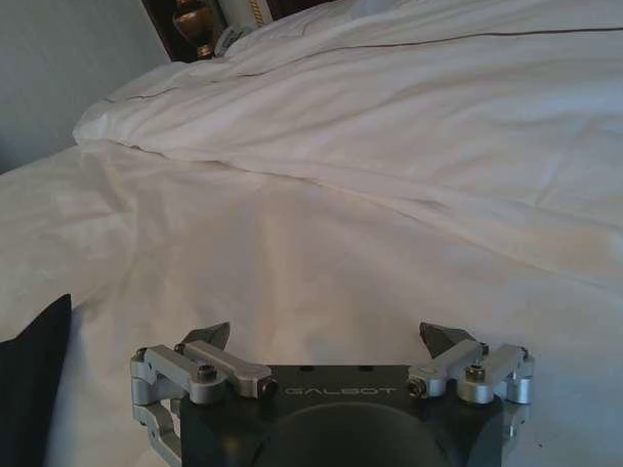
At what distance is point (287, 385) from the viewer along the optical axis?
0.398ft

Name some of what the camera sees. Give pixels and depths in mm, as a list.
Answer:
- black shirt (25, 390): 266 mm

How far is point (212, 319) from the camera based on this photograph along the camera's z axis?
0.935 feet

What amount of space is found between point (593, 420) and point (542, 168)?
0.133 metres

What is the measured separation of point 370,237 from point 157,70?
1.407 metres

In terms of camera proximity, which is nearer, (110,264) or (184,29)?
(110,264)

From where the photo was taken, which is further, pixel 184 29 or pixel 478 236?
pixel 184 29

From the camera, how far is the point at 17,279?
1.585 ft

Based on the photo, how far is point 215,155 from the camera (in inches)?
21.83

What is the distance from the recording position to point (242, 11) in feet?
7.027

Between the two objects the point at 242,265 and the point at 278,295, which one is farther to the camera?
the point at 242,265

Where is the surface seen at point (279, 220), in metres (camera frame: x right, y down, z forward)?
(-0.029, -0.011, 0.365)

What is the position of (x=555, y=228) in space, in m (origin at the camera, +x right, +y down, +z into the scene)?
(0.134, -0.002, 0.220)

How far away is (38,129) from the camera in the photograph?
2891mm

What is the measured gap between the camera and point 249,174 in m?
0.514

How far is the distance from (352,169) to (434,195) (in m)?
0.080

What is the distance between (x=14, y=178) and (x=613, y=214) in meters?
1.295

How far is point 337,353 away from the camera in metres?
0.227
